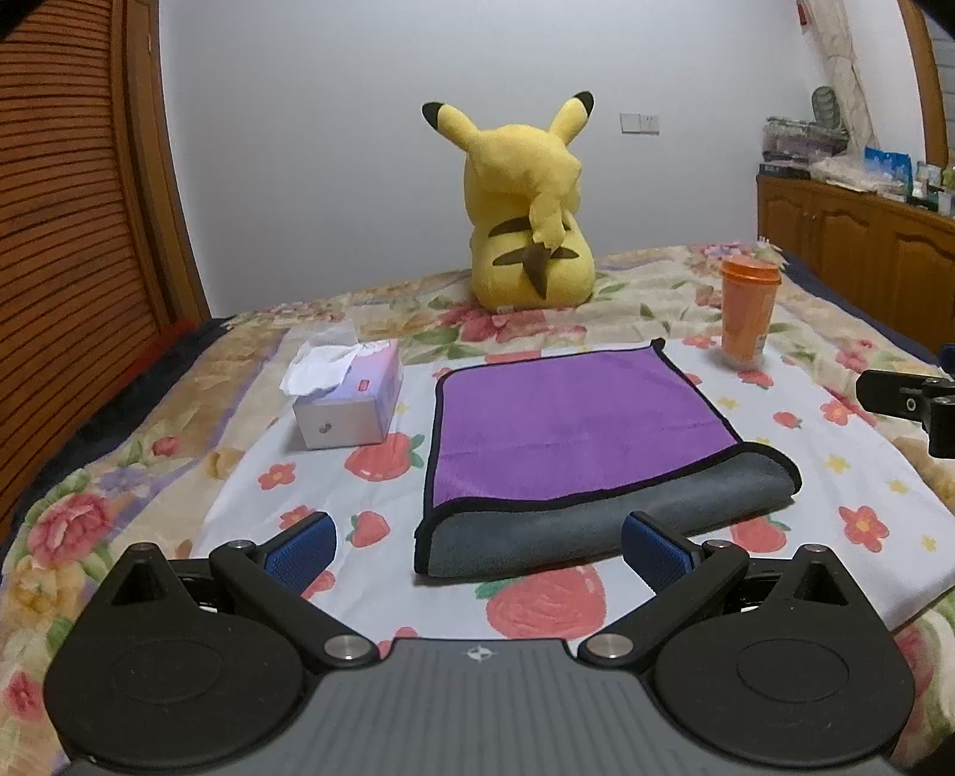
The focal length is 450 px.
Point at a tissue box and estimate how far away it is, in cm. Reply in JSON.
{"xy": [350, 416], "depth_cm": 43.6}
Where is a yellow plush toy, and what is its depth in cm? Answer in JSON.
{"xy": [532, 257], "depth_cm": 72.5}
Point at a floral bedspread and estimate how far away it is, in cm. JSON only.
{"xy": [154, 489], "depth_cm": 40.7}
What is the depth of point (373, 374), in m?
0.46
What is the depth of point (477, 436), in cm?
43.7
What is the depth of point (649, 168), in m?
1.58
